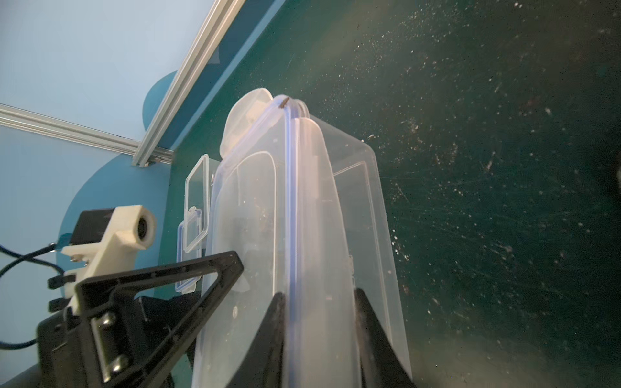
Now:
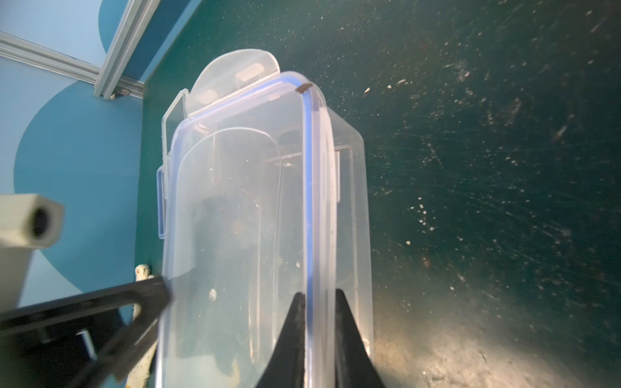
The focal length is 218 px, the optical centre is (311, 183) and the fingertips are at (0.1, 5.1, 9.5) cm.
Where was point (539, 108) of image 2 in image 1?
[470, 148]
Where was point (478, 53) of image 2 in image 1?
[422, 111]
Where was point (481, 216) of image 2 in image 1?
[443, 241]
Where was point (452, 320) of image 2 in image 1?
[433, 345]
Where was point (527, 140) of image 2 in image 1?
[467, 174]
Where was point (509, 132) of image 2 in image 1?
[453, 169]
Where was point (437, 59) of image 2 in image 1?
[394, 117]
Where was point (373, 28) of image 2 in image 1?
[348, 98]
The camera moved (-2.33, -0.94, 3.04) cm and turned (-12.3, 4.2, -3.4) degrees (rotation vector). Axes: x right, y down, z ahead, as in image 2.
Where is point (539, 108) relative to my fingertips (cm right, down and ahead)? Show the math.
Same point in image 1: (470, 148)
Lens distortion: small
With the camera's turn undone = (470, 148) rotated by (12.3, -4.2, 3.4) degrees = (457, 110)
Shift in x = 457 - 539 = -82 px
Pixels from centre = 457 - 311 = 146 px
Depth = (focal length × move right - pixels from centre × move ahead) / shift = (218 × (-2.33) - 146 × 3.04) / (-82) = (-507.94 - 443.84) / (-82) = -951.78 / (-82) = 11.6 cm
Right of the camera ≈ 12.2 cm
Down from the camera ≈ -3.7 cm
Offset = (right, down, depth) - fingertips = (12.2, -3.7, 11.6) - (0.1, 5.1, 9.5) = (12.1, -8.8, 2.1) cm
Between the fingers? no
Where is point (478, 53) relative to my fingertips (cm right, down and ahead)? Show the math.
Same point in image 1: (422, 111)
Lens distortion: small
With the camera's turn undone = (422, 111) rotated by (12.3, -4.2, 3.4) degrees = (418, 65)
Shift in x = 418 - 478 = -60 px
Pixels from centre = 418 - 311 = 107 px
Depth = (focal length × move right - pixels from centre × move ahead) / shift = (218 × (-2.33) - 107 × 3.04) / (-60) = (-507.94 - 325.28) / (-60) = -833.22 / (-60) = 13.9 cm
Right of the camera ≈ 10.7 cm
Down from the camera ≈ -7.7 cm
Offset = (right, down, depth) - fingertips = (10.7, -7.7, 13.9) - (0.1, 5.1, 9.5) = (10.6, -12.8, 4.4) cm
Between the fingers? no
